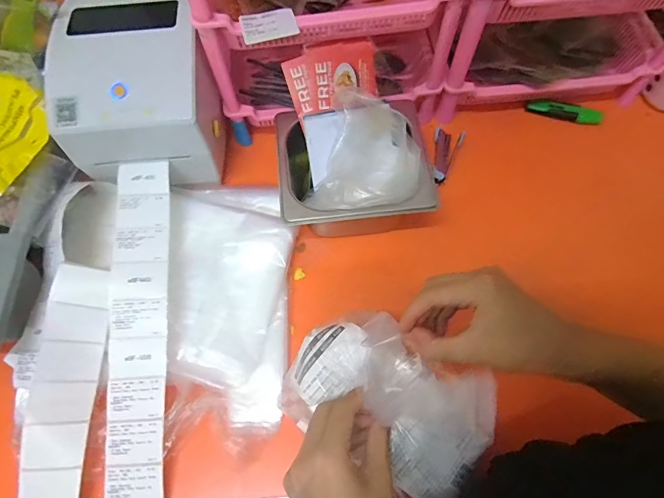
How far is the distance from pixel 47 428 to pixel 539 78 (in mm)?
743

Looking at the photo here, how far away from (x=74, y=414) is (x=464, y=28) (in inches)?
24.03

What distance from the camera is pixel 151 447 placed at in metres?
0.413

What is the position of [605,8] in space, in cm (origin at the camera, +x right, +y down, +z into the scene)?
(30.9, -27.2, 46.6)

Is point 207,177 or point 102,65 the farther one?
point 207,177

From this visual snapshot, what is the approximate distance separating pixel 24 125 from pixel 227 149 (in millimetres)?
240

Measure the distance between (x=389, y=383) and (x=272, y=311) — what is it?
7.31 inches

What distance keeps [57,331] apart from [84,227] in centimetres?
14.9

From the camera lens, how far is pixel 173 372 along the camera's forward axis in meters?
0.441

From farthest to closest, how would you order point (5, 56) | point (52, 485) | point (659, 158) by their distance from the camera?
point (659, 158), point (5, 56), point (52, 485)

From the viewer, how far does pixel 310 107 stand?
0.485 meters

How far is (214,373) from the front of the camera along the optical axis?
1.459 feet

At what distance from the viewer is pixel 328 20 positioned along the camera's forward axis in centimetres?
45.3

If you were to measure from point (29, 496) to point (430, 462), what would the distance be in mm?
393

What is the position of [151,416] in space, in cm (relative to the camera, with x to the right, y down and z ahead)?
(-19.1, 17.7, 42.2)

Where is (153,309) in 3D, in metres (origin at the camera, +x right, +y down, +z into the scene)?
(-0.199, 0.067, 0.447)

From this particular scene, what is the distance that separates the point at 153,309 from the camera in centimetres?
44.7

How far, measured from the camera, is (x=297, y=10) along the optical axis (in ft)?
1.581

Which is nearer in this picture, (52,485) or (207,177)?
(52,485)

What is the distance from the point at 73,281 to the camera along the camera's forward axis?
1.438 feet

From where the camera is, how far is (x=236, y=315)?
18.56 inches

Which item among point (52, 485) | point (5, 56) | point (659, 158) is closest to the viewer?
point (52, 485)

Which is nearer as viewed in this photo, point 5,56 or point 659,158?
point 5,56
